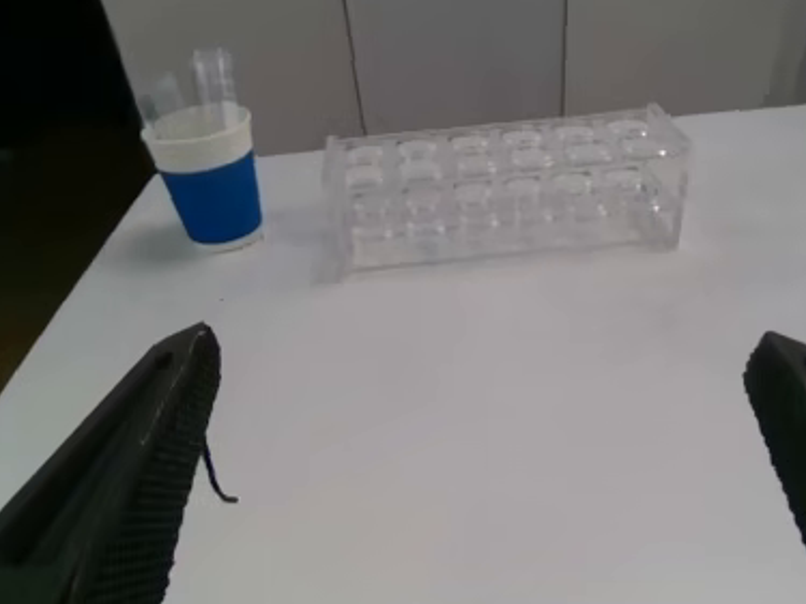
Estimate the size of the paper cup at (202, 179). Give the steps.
True size: about 10.1 cm
Endpoints: (194, 107), (210, 248)
Apparent size = sqrt((210 - 194)^2 + (248 - 107)^2) = 142 px
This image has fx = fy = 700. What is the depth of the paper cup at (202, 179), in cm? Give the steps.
Distance = focal length * true size / apparent size = 700 * 10.1 / 142 = 49.8 cm
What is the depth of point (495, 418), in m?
0.364
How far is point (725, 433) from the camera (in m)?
0.341
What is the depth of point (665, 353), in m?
0.391
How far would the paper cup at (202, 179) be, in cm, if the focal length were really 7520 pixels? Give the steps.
Distance = focal length * true size / apparent size = 7520 * 10.1 / 142 = 534.9 cm
